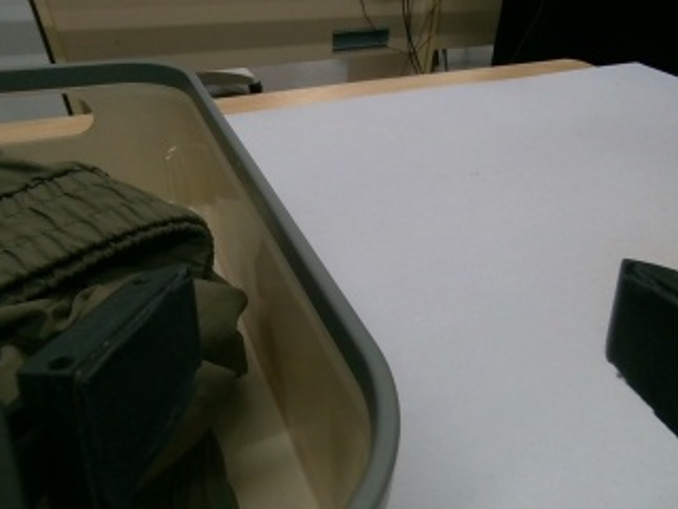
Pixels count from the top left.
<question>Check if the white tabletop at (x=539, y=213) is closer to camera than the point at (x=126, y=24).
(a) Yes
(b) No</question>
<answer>(a)</answer>
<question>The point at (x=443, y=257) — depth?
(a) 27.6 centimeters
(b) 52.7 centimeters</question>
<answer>(a)</answer>
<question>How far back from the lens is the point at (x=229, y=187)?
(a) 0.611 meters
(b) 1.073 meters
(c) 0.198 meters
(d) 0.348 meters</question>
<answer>(c)</answer>
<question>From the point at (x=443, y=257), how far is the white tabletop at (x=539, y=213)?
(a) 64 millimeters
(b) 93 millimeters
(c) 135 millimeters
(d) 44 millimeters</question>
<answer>(b)</answer>
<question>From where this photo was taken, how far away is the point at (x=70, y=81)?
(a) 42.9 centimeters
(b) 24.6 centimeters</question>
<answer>(b)</answer>
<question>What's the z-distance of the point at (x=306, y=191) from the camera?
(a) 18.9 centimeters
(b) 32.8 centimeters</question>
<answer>(b)</answer>
